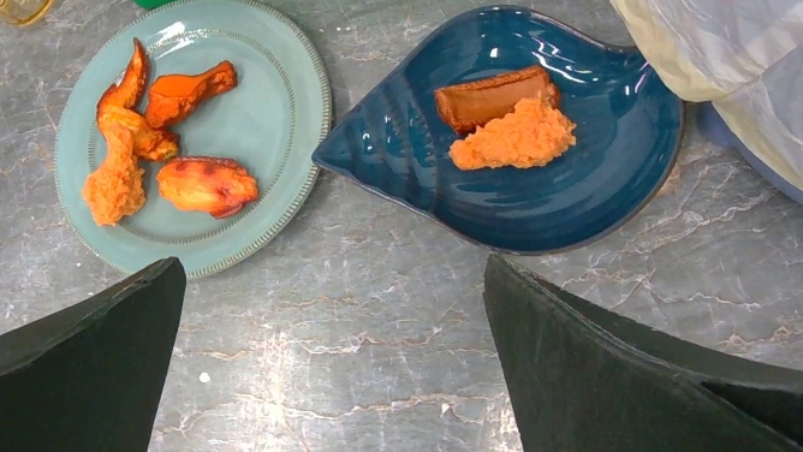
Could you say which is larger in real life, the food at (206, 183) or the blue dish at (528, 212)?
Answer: The blue dish.
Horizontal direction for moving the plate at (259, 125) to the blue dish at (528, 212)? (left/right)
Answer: Right.
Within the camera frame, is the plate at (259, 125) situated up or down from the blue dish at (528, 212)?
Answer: Up.
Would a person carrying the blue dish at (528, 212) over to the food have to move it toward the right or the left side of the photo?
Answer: Left.
